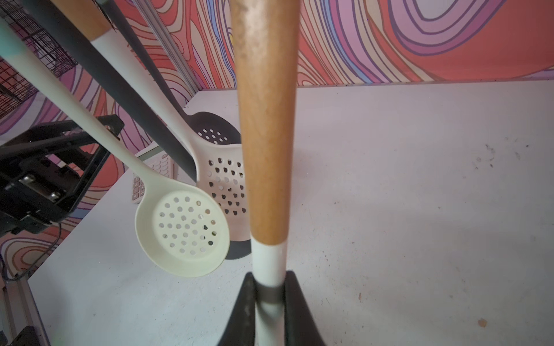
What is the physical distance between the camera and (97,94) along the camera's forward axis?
569mm

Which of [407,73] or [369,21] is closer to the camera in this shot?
[369,21]

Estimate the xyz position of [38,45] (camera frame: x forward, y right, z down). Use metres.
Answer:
(0.462, -0.546, -0.282)

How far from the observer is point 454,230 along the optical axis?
25.3 cm

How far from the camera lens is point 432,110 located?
0.369 m

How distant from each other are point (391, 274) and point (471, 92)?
1.181ft

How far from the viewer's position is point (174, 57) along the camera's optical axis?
0.718 meters

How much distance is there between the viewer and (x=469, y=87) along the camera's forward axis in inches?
14.58

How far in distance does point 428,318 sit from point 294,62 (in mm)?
295

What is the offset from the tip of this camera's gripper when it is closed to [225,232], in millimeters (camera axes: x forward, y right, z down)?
(103, -44, 7)

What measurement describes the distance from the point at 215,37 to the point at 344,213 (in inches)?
24.39

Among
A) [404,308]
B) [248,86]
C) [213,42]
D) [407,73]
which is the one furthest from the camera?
[213,42]

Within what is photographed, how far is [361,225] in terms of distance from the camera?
0.291 meters

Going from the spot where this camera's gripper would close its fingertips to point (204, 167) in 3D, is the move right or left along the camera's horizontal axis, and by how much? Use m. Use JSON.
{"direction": "left", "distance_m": 0.070}

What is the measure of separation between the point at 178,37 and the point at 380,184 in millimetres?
763

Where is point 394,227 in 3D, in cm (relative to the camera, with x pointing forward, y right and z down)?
(27.6, 18.2, 7.4)

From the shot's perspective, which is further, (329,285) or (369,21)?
(369,21)

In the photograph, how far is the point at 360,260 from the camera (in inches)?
10.43

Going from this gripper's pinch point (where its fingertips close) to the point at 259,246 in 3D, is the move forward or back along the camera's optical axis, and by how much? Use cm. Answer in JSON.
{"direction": "back", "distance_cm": 2.2}

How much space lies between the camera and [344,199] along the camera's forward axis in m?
0.323

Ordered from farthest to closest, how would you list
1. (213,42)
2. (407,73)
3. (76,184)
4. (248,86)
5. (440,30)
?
(213,42) → (407,73) → (440,30) → (76,184) → (248,86)

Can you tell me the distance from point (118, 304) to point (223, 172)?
33.0 cm

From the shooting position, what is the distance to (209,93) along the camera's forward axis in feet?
2.429

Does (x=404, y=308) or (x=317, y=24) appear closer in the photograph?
(x=404, y=308)

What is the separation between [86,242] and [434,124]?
78.9cm

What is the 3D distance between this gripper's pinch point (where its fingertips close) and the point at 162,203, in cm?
15.1

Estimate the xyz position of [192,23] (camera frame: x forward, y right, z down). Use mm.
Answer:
(611, -237, -438)
